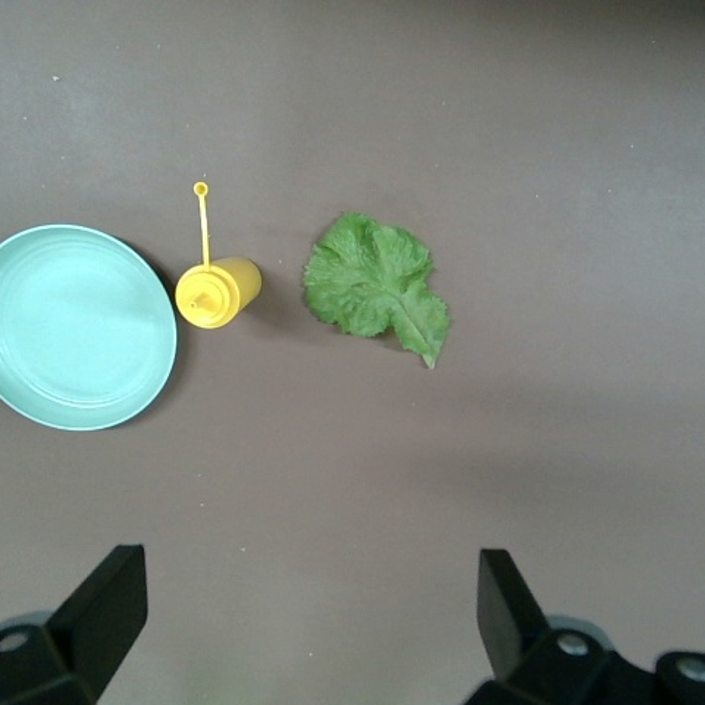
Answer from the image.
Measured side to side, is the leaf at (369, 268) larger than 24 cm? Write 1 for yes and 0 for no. 0
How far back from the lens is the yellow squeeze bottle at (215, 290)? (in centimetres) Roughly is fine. About 40 cm
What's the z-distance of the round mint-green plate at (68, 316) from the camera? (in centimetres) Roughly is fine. About 55 cm
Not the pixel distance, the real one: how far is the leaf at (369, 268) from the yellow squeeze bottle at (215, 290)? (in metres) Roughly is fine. About 0.17 m
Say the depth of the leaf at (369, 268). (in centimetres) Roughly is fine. About 53 cm
